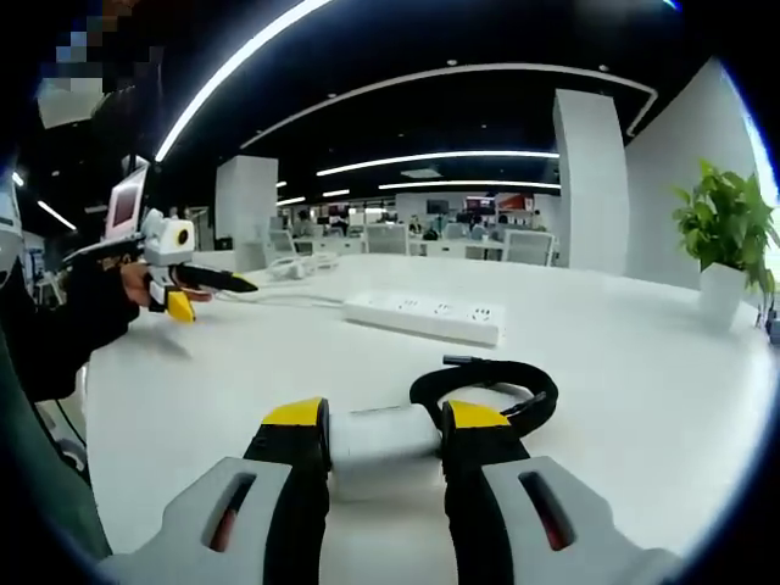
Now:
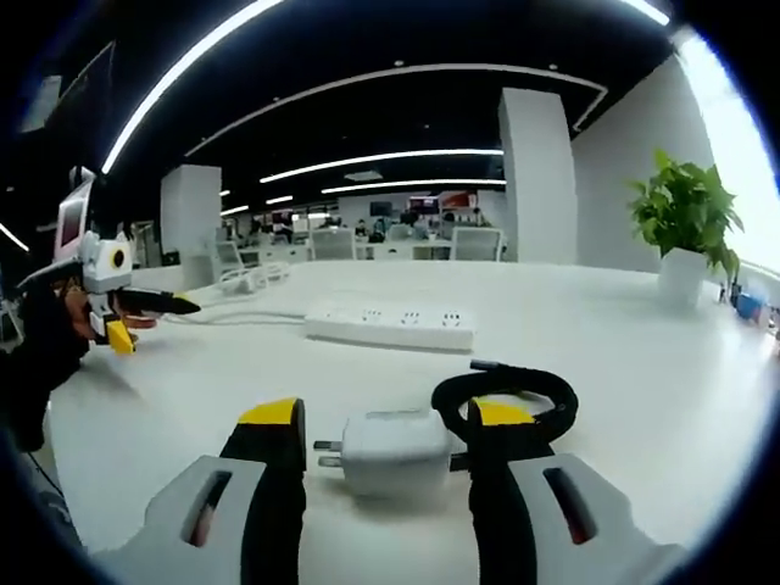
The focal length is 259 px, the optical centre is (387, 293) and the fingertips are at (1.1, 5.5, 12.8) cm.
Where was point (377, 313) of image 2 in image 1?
[412, 303]
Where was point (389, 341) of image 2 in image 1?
[420, 330]
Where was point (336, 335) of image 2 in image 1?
[372, 321]
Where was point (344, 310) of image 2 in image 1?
[382, 298]
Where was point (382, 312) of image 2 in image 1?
[417, 303]
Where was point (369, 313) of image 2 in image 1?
[406, 303]
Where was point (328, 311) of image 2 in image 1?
[369, 298]
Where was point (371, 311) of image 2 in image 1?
[407, 301]
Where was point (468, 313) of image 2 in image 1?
[498, 310]
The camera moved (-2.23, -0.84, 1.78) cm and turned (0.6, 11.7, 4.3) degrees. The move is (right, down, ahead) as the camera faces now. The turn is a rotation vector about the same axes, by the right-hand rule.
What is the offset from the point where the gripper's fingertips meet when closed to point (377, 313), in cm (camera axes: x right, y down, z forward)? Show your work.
In image 1: (412, 303)
Lens distortion: small
With the camera's turn undone = (412, 303) rotated by (-0.6, -11.7, -4.3) degrees = (360, 306)
Shift in x = 360 − 377 = -17 px
Pixels from centre = 360 − 387 = -27 px
Depth = (focal length × move right − pixels from centre × move ahead) ÷ shift = (259 × (-2.23) − (-27) × 1.78) ÷ (-17) = (-577.57 − (-48.06)) ÷ (-17) = -529.51 ÷ (-17) = 31.1 cm
Right of the camera = (x − centre x) × depth ÷ focal length = (377 − 387) × 31.1 ÷ 259 = -1.2 cm
Down from the camera = (y − centre y) × depth ÷ focal length = (313 − 293) × 31.1 ÷ 259 = 2.4 cm
From the fingertips = (right, down, depth) − fingertips = (-1.2, 2.4, 31.1) − (1.1, 5.5, 12.8) = (-2.3, -3.1, 18.3) cm
Is that point where the fingertips would close? no
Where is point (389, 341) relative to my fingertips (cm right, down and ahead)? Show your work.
In image 1: (420, 330)
Lens distortion: small
With the camera's turn undone = (420, 330) rotated by (-0.6, -11.7, -4.3) degrees = (370, 332)
Shift in x = 370 − 389 = -19 px
Pixels from centre = 370 − 387 = -17 px
Depth = (focal length × move right − pixels from centre × move ahead) ÷ shift = (259 × (-2.23) − (-17) × 1.78) ÷ (-19) = (-577.57 − (-30.26)) ÷ (-19) = -547.31 ÷ (-19) = 28.8 cm
Right of the camera ≈ 0.2 cm
Down from the camera ≈ 5.5 cm
From the fingertips = (right, down, depth) − fingertips = (0.2, 5.5, 28.8) − (1.1, 5.5, 12.8) = (-0.9, 0.0, 16.0) cm
Is that point where the fingertips would close? no
